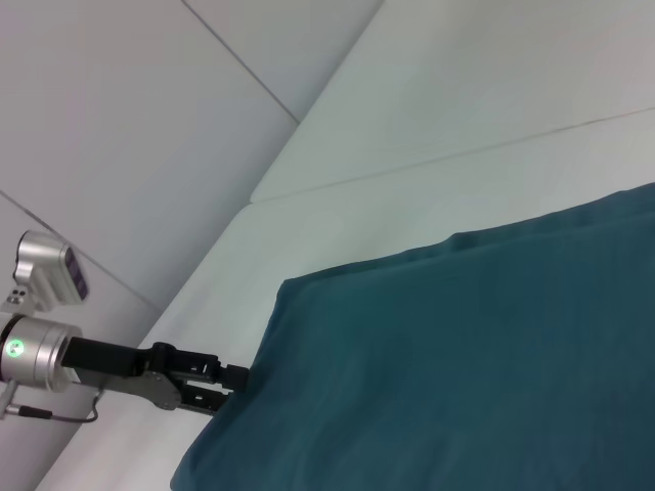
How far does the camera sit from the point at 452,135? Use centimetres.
64.5 centimetres
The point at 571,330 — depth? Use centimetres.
35.1 centimetres
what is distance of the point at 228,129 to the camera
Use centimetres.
100.9 centimetres
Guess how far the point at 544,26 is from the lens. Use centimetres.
66.1 centimetres
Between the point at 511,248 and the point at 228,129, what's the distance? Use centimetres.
68.1 centimetres
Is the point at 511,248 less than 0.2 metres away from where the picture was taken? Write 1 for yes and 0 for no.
0
